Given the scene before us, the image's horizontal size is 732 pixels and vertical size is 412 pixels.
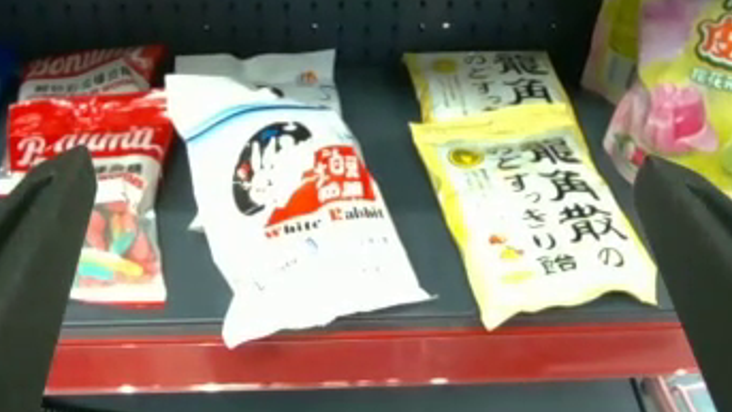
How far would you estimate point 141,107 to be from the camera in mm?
513

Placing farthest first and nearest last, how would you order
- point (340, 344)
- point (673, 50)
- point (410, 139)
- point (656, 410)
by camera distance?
point (656, 410), point (410, 139), point (673, 50), point (340, 344)

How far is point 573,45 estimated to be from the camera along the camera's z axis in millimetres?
627

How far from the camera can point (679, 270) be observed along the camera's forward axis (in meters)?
0.121

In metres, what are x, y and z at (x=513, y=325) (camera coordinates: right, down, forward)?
(0.091, 0.074, 0.443)

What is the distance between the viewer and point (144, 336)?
0.420 m

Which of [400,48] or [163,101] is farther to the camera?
[400,48]

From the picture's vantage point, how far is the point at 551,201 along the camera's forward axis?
19.18 inches

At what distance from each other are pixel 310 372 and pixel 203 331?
0.070m

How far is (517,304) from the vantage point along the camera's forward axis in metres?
0.434

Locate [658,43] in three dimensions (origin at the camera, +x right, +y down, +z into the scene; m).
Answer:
(0.197, -0.109, 0.490)

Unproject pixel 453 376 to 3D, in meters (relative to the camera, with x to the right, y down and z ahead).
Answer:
(0.055, 0.107, 0.448)

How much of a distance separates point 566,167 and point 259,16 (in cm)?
27.7

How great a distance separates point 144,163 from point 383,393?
417 mm

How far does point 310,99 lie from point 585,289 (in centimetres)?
24.7

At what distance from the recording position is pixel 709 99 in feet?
1.563

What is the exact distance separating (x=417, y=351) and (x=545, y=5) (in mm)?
325

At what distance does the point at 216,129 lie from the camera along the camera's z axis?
460 millimetres

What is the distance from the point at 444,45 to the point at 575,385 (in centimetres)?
41.9

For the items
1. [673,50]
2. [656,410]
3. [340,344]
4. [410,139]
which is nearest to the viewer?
[340,344]

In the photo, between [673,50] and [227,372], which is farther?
[673,50]

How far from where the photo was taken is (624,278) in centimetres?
45.2

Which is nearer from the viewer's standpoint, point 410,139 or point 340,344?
point 340,344
